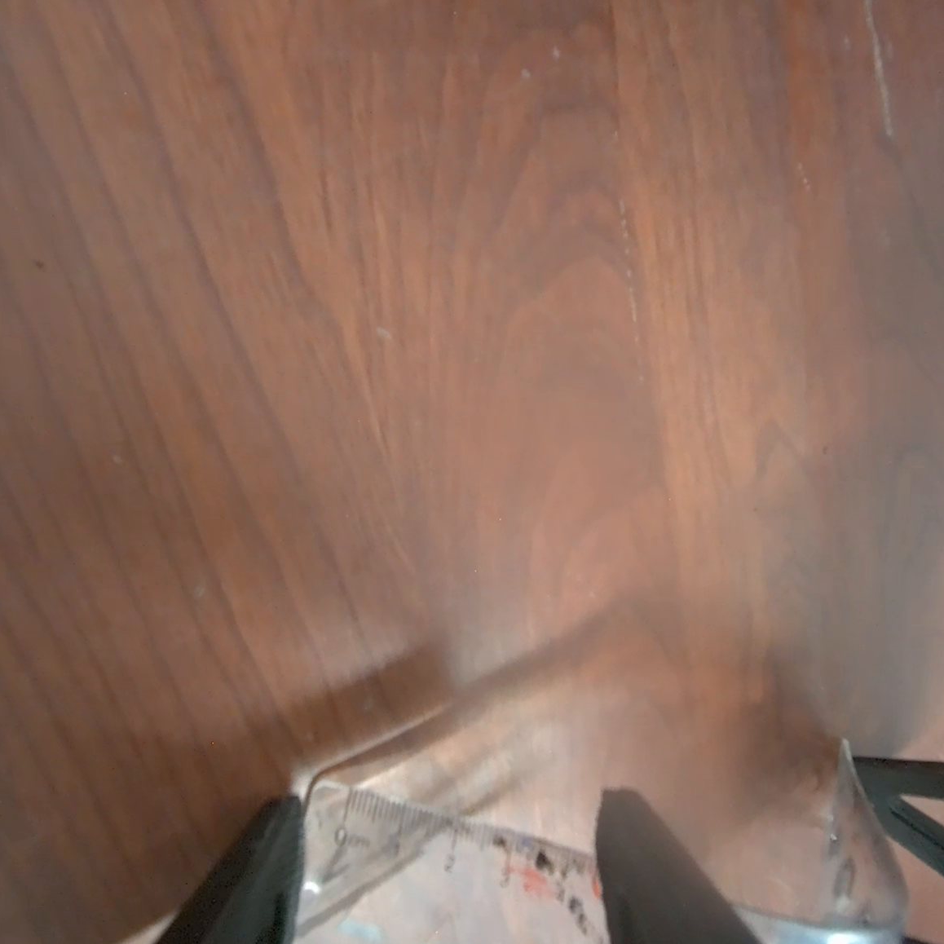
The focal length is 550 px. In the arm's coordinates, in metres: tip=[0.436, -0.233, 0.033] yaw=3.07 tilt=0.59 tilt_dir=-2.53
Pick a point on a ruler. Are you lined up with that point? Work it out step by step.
Ruler: at (427, 893)
Going straight down, the gripper lands at: (420, 753)
Error right in the image ≈ 0.000 m
Error up in the image ≈ -0.026 m
Image right, in the arm's axes = (cos(yaw), sin(yaw)) = (cos(3.07), sin(3.07)) = (-0.997, 0.072)
Image up, in the arm's axes = (-sin(yaw), cos(yaw)) = (-0.072, -0.997)
Move = error right · image right + error up · image up = 0.000 · (-0.997, 0.072) + (-0.026) · (-0.072, -0.997) = (0.002, 0.026) m
New position = tip + move = (0.436, -0.233) + (0.002, 0.026) = (0.438, -0.207) m
Length of the move = √(0.002² + 0.026²) = 0.026 m
Lined up (within 0.02 m)? 0.026 ≥ 0.02, so no
